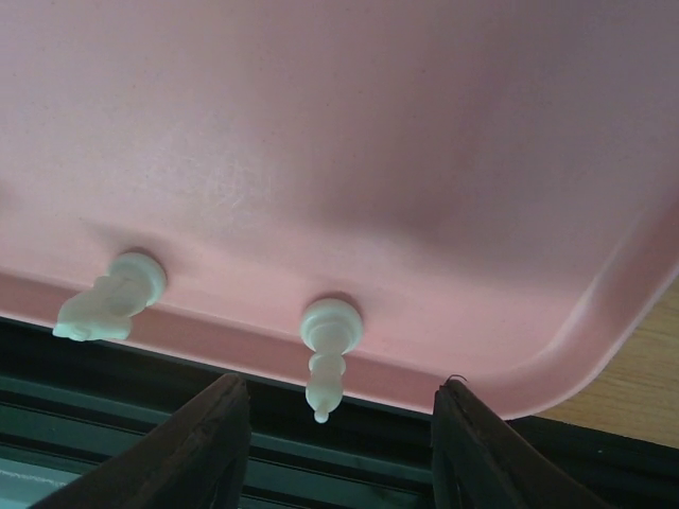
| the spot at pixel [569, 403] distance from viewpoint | 14.9 centimeters |
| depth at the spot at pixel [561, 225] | 11.2 centimeters |
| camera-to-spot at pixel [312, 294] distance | 13.0 centimeters |
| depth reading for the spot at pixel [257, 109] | 10.3 centimeters |
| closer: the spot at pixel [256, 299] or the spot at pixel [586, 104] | the spot at pixel [586, 104] |
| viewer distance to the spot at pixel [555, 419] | 15.4 centimeters |
